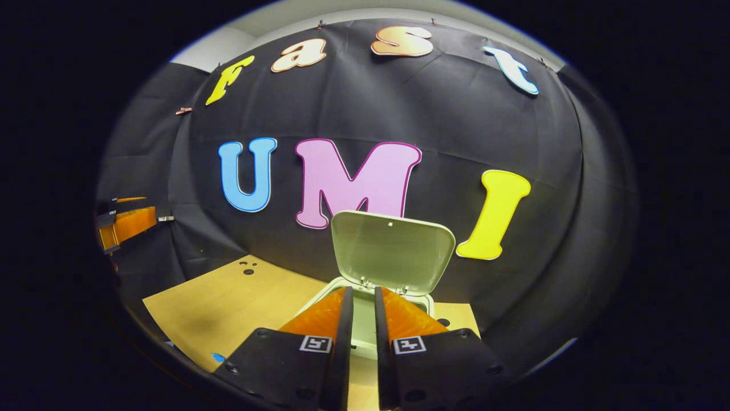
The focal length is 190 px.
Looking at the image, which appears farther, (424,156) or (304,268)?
(304,268)

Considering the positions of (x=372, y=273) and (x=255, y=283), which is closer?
(x=372, y=273)

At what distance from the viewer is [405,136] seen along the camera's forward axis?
1.353 feet

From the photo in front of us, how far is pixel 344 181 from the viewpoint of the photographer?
1.586 ft

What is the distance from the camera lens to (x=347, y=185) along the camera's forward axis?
1.590ft

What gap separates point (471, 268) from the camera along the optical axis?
47.3cm

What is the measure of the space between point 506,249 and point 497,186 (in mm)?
219

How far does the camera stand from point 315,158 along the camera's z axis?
19.12 inches

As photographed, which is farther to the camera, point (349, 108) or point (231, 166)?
point (231, 166)

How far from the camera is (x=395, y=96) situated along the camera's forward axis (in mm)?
386

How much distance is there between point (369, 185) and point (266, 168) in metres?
0.363

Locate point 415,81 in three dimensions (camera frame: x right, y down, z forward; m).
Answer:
(0.130, -0.390, 0.355)

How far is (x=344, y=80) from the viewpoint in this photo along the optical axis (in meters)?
0.399

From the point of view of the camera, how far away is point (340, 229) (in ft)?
0.915

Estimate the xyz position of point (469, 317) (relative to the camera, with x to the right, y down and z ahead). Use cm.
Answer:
(38.4, 44.5, 49.2)

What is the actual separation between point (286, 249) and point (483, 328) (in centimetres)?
93.9

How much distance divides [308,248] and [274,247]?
0.619ft

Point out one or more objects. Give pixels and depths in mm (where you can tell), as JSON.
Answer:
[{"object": "pale green plastic desktop bin", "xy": [365, 331]}, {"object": "light wood-grain tabletop", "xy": [228, 308], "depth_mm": 407}]
